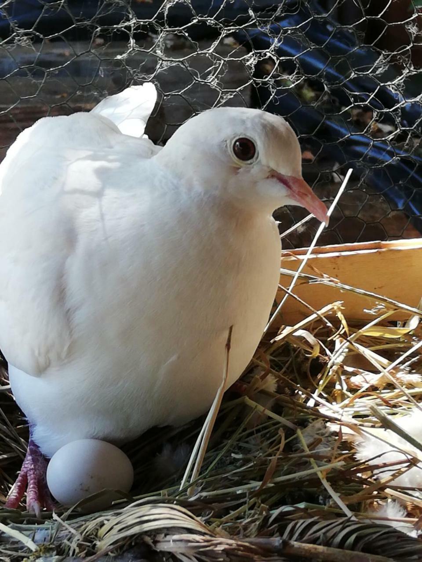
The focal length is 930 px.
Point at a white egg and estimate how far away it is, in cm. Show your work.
Location: (88, 473)
Edge pixels: (46, 476), (132, 469)
Apparent size = √((132 - 46)² + (476 - 469)²) = 86 px
True size ≈ 2.9 cm
Distance from the camera = focal length × true size / apparent size = 930 × 2.9 / 86 = 31.4 cm
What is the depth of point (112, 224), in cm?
28.9
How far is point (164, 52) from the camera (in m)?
0.437
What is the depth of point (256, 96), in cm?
45.3
